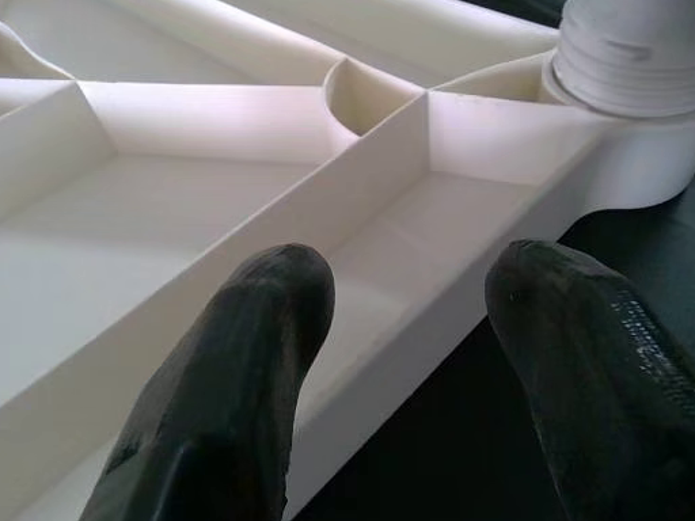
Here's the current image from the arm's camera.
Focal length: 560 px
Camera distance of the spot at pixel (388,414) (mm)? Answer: 105 mm
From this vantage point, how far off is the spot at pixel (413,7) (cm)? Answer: 18.4 cm
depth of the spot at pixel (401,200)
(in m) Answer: 0.142 m
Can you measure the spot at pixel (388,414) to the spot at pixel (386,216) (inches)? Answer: 2.0 in
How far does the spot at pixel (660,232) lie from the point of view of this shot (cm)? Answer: 14.6 cm
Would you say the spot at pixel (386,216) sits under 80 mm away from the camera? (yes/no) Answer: no
